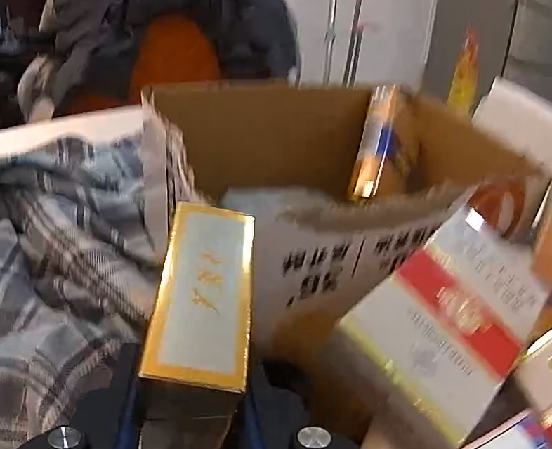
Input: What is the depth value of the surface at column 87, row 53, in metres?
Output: It's about 0.576 m away.
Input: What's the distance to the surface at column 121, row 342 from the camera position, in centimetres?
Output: Somewhere near 17.7 cm.
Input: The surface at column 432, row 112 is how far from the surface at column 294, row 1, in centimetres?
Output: The distance is about 138.4 cm.
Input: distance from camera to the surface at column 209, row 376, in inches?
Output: Its depth is about 3.4 in.
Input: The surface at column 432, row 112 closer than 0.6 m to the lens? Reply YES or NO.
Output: YES
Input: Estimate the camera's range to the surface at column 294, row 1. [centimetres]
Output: 147.1 cm or so.
